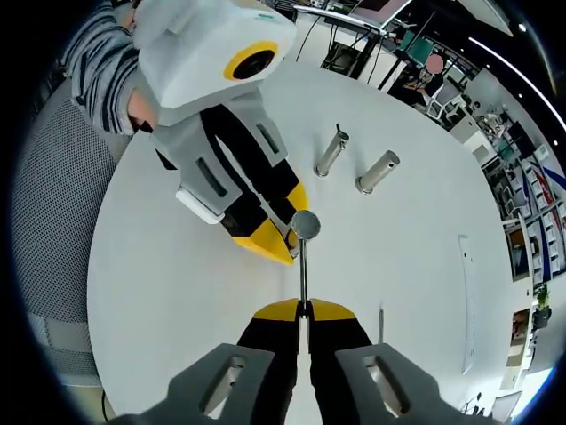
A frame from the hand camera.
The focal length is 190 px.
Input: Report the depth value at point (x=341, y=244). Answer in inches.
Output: 7.4 inches
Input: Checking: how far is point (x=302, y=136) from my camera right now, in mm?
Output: 242 millimetres
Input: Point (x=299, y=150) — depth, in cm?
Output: 23.0 centimetres
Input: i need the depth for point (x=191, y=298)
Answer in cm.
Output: 13.8 centimetres
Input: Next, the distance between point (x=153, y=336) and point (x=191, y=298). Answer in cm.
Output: 6.1 centimetres
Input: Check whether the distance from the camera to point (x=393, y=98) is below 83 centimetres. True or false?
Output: true
